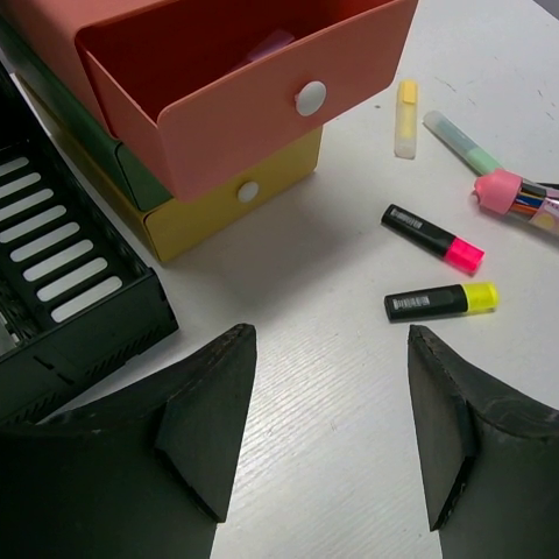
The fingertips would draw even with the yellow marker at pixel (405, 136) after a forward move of 37.6cm.
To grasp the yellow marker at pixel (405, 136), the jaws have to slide right.
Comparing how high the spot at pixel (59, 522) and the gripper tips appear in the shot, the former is lower.
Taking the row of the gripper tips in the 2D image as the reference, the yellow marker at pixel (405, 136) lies above it.
